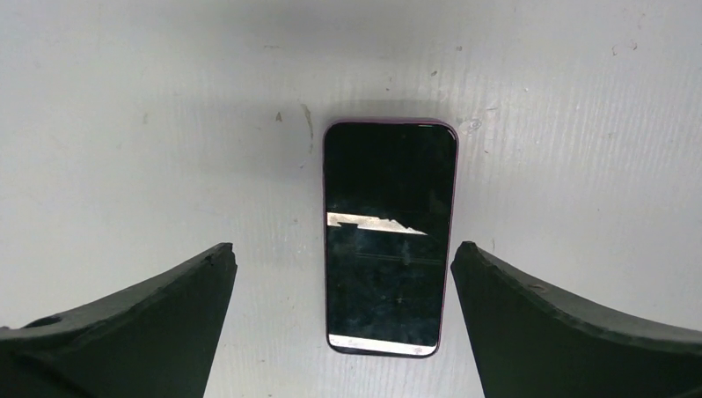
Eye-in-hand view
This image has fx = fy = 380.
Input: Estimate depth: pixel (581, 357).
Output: 7.9 centimeters.
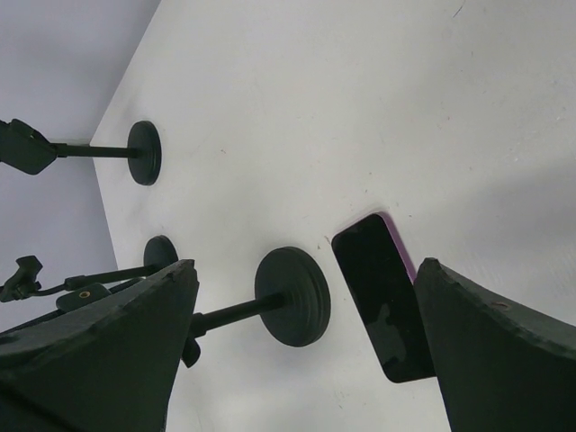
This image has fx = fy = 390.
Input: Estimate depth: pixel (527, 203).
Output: 25.6 centimeters.
